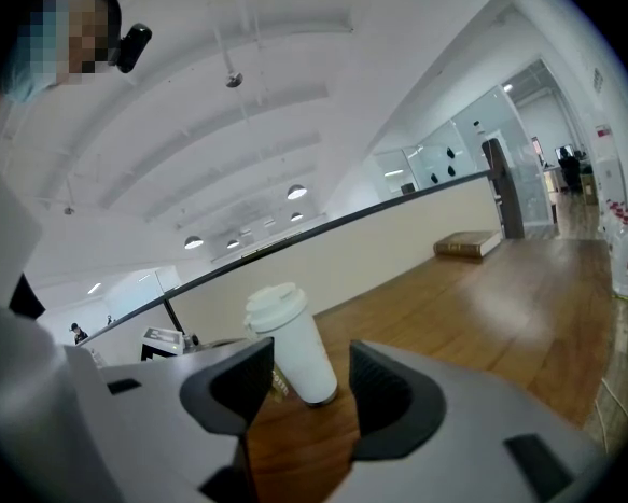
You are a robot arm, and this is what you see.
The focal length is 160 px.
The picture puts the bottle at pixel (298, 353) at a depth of 0.18 m.
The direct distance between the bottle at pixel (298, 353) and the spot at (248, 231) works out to 6.38 m.
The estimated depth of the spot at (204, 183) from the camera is 3.49 m.
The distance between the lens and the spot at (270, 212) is 6.08 m.
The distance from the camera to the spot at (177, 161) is 2.47 m.
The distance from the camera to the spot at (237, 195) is 4.59 m.
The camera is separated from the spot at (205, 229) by 5.01 m.
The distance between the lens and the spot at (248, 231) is 5.97 m.
